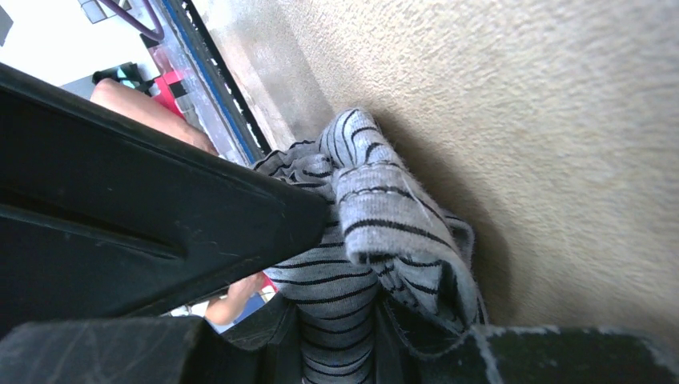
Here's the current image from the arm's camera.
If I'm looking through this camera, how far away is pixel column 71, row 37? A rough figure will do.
Roughly 2.15 m from the viewpoint.

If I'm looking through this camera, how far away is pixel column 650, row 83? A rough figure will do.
Roughly 0.03 m from the viewpoint.

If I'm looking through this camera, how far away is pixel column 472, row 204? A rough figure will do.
Roughly 0.07 m from the viewpoint.

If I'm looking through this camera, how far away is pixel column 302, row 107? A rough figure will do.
Roughly 0.13 m from the viewpoint.

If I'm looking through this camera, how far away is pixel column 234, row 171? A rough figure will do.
Roughly 0.08 m from the viewpoint.

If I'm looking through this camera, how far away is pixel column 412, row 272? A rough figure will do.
Roughly 0.08 m from the viewpoint.

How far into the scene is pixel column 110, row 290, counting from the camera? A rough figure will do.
The depth is 0.08 m.

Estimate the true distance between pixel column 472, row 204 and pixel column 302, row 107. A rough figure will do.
Somewhere around 0.08 m.

